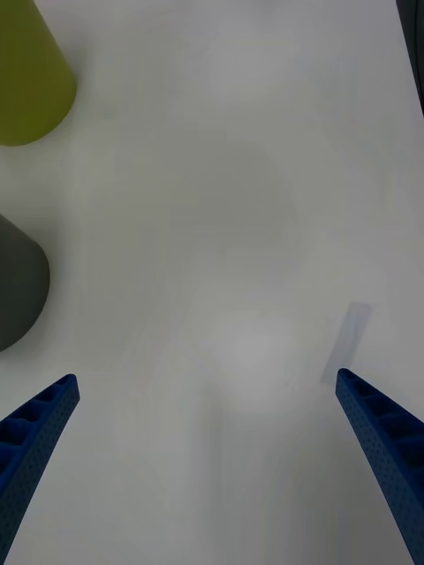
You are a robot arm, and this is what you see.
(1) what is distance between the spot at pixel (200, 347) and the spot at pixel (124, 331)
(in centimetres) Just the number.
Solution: 8.7
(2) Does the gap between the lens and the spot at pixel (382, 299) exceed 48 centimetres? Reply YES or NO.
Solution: NO.
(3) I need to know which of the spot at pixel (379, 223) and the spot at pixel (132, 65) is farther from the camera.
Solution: spot at pixel (132, 65)
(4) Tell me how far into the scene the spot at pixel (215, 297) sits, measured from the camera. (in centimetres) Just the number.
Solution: 36.7
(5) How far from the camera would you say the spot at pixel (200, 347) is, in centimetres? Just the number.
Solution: 35.3
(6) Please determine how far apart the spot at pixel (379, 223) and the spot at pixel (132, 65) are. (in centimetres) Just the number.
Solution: 40.9
